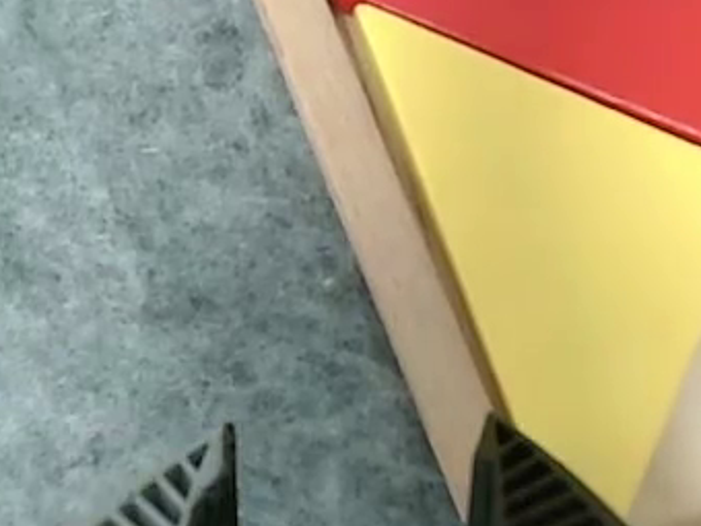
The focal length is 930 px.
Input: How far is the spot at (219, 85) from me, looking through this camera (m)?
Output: About 0.145 m from the camera.
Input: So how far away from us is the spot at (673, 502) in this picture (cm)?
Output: 13.5 cm, roughly.
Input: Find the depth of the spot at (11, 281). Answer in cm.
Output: Maybe 14.3 cm.
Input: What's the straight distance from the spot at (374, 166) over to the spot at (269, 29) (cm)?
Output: Looks like 2.7 cm.
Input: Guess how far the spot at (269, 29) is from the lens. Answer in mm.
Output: Depth: 144 mm.
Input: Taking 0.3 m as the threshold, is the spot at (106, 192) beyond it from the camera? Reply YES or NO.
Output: NO.
